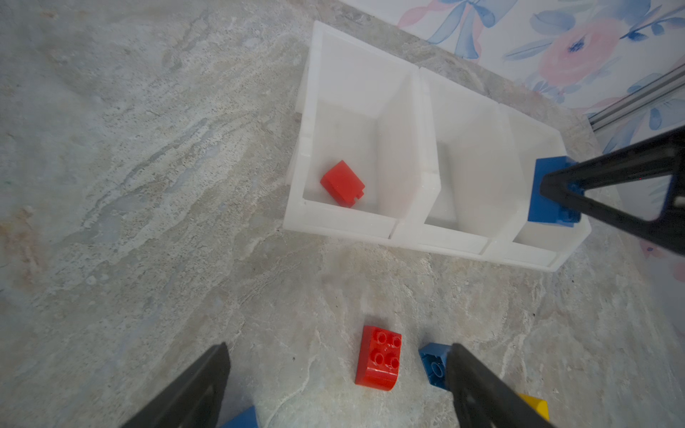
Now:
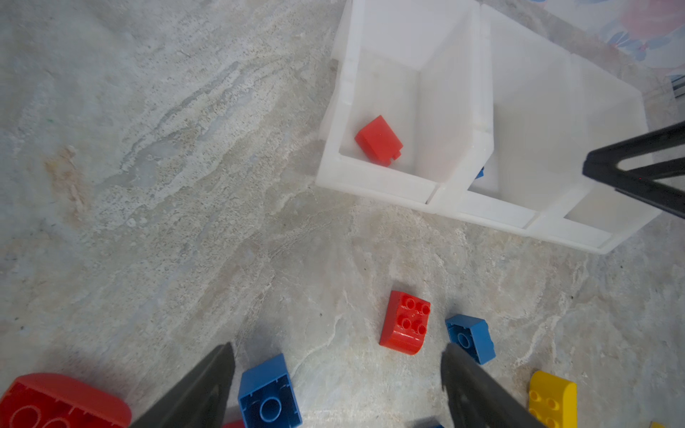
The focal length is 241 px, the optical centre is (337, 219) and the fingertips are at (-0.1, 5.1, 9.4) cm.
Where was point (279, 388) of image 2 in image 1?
out of view
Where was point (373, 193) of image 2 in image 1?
[339, 232]
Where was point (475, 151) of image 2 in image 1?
[425, 190]
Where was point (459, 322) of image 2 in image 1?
[431, 351]
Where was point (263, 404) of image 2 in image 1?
out of view
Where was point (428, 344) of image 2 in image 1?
[404, 377]
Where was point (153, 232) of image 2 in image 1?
[115, 288]
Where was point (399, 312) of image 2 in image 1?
[372, 347]
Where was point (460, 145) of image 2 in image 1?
[412, 185]
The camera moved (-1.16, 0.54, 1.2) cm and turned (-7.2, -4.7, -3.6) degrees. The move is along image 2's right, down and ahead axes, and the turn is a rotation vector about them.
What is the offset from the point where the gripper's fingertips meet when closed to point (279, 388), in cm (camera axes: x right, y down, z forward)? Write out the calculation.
In image 1: out of view, so can't triangulate
Depth ~ 15.5 cm
Right of the camera ~ -3.7 cm
Down from the camera ~ 10.2 cm
From the fingertips = (right, down, depth) - fingertips = (-3.7, 10.2, 15.5) - (-0.1, 5.1, 9.4) = (-3.6, 5.1, 6.1) cm
Between the fingers? no
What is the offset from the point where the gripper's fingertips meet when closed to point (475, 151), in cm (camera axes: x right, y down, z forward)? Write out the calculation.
In image 1: (425, 190)
Lens distortion: small
Without the rotation = (425, 190) rotated by (7.2, 4.7, 3.6) degrees = (453, 164)
Disparity in x = 453 - 475 = -22 px
Pixels from centre = 453 - 337 = 116 px
Depth = (focal length * move right - pixels from centre * move ahead) / disparity = (241 * (-1.16) - 116 * 1.2) / (-22) = (-279.56 - 139.2) / (-22) = -418.76 / (-22) = 19.0 cm
Right of the camera ~ 11.0 cm
Down from the camera ~ -5.0 cm
From the fingertips = (right, down, depth) - fingertips = (11.0, -5.0, 19.0) - (-0.1, 5.1, 9.4) = (11.1, -10.1, 9.6) cm
Between the fingers? no
